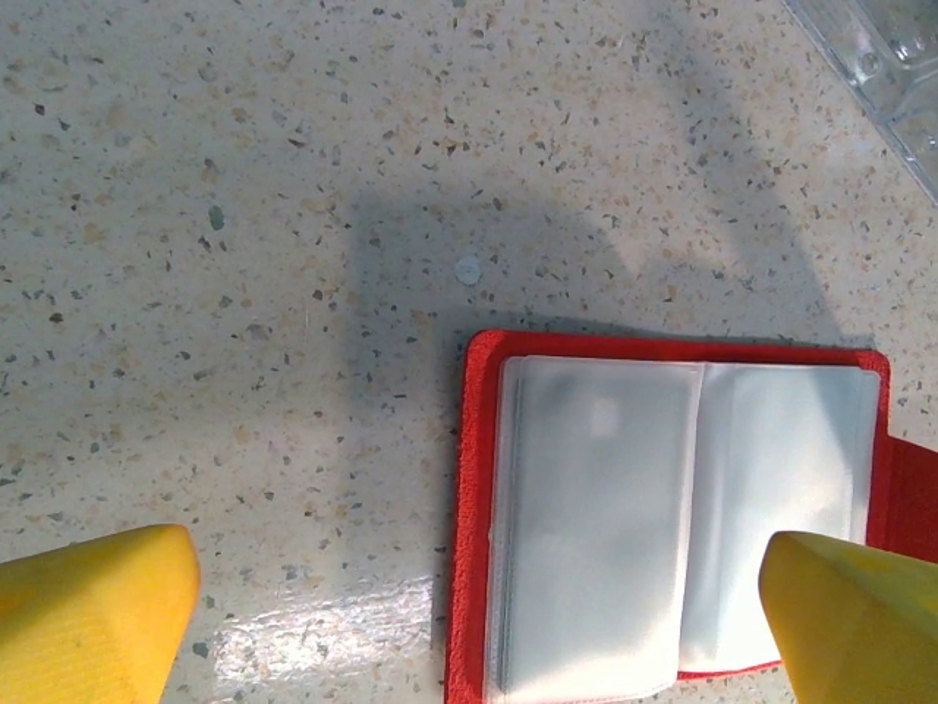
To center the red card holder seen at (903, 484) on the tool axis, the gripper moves 14.6 centimetres to the right and 5.6 centimetres down.
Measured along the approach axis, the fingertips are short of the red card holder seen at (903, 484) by 8.7 centimetres.
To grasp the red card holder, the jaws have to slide right.
